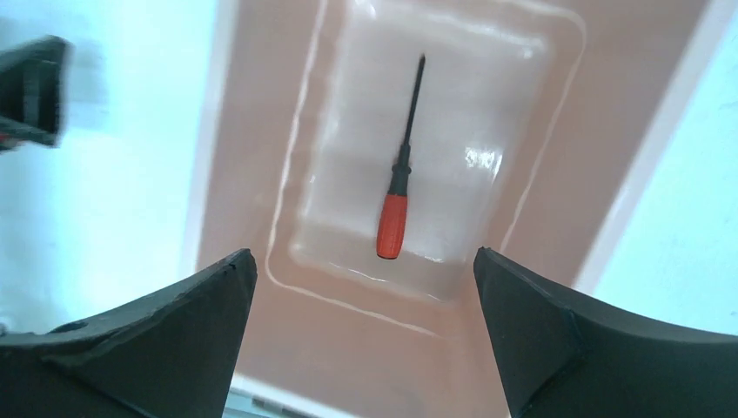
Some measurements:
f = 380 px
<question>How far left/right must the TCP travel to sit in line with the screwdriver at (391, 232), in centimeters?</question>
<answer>2 centimeters to the right</answer>
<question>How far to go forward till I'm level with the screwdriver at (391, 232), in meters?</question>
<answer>roughly 0.11 meters</answer>
